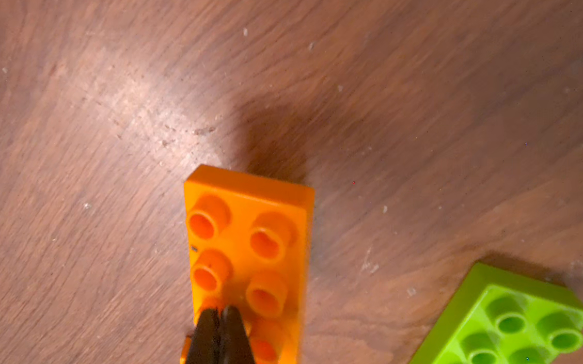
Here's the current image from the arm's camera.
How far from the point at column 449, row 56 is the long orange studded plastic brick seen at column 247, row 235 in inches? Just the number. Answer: 2.8
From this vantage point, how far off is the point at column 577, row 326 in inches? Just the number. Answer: 5.2
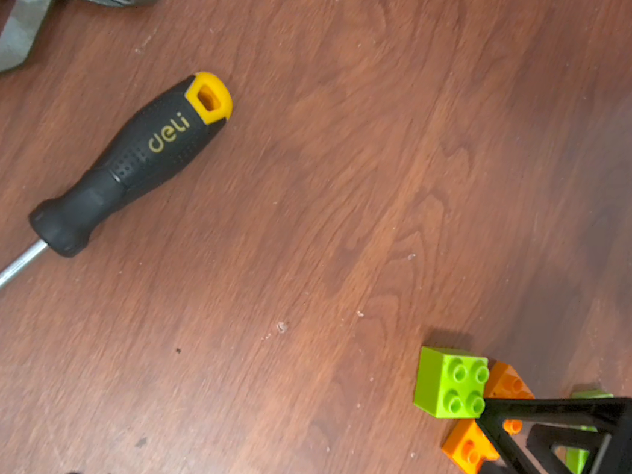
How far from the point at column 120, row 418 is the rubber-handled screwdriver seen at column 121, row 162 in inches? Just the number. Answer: 4.1
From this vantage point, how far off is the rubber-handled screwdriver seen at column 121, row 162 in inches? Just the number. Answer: 5.9
